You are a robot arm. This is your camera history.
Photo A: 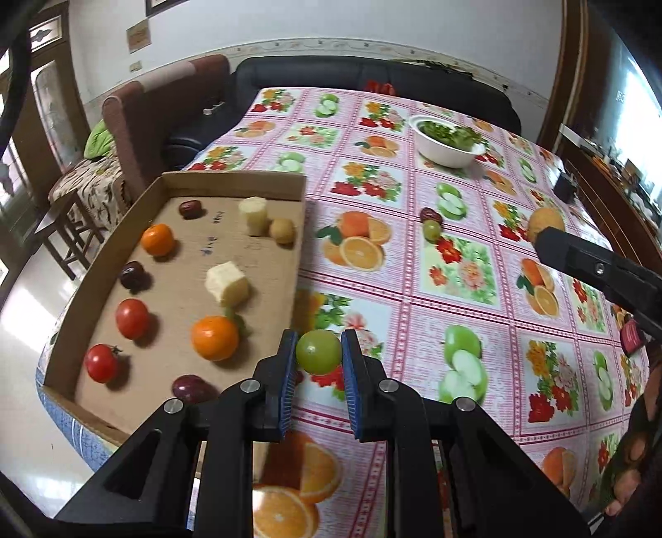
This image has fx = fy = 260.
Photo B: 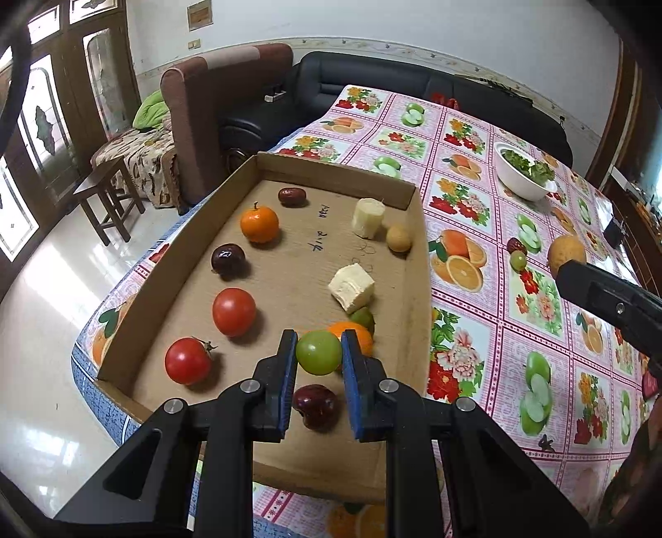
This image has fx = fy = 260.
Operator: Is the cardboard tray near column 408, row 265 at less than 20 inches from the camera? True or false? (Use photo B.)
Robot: True.
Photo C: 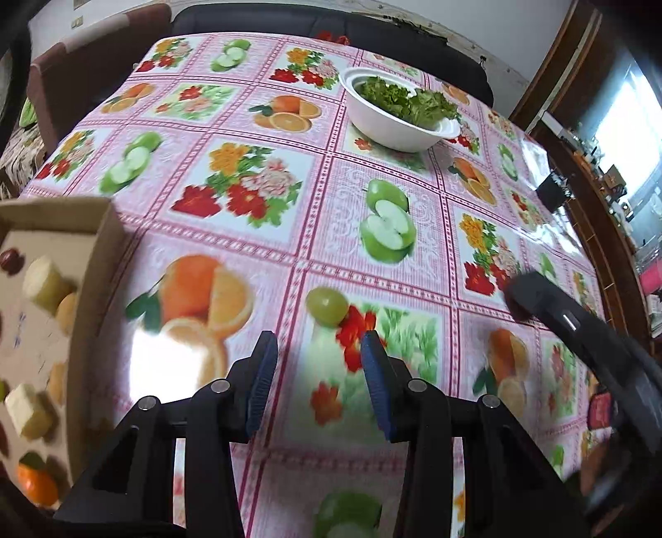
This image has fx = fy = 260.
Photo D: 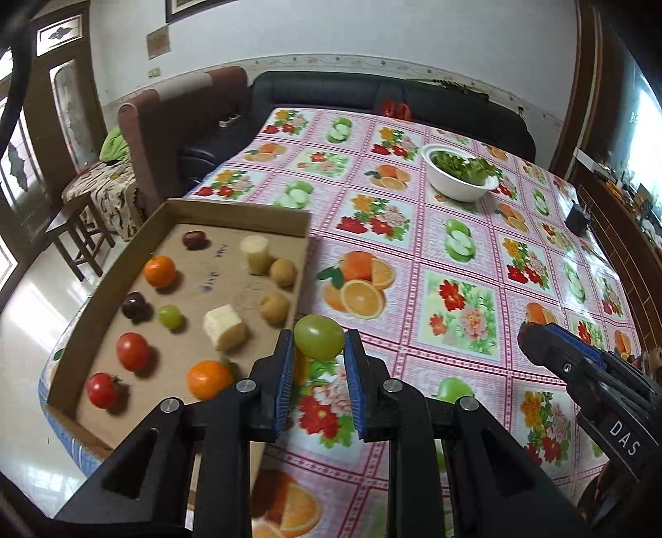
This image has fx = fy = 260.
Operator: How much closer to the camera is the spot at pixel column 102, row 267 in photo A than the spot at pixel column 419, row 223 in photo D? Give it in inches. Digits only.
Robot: 5.5
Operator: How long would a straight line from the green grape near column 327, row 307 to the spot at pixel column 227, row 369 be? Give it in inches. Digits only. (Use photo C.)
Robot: 2.7
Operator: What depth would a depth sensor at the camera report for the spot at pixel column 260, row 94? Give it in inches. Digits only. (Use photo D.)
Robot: 51.5
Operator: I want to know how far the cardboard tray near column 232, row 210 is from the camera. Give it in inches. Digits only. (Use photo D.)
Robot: 11.7
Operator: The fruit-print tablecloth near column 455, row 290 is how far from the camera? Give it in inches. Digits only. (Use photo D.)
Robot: 10.4
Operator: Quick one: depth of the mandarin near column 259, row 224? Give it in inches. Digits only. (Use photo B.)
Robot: 8.8
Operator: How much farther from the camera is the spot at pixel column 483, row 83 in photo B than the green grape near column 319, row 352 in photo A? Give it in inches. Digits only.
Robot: 35.2
